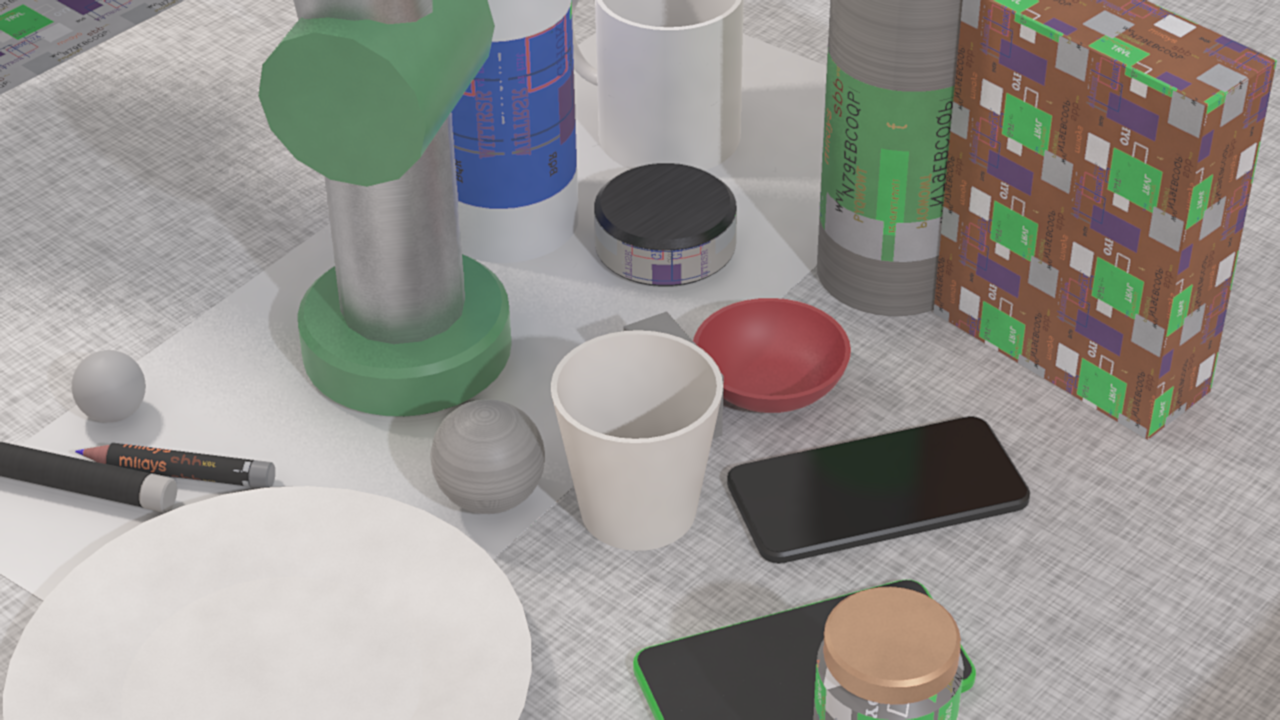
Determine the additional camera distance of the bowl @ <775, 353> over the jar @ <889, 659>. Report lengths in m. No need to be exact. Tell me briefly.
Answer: About 0.3 m.
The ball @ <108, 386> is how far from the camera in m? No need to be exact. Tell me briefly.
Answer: 1.2 m, roughly.
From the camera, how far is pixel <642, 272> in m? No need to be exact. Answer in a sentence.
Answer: The depth is 1.3 m.
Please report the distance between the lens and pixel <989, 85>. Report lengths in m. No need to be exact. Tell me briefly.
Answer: 1.2 m or so.
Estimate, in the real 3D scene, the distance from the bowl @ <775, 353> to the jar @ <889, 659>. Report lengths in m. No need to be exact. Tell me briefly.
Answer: Approximately 0.3 m.
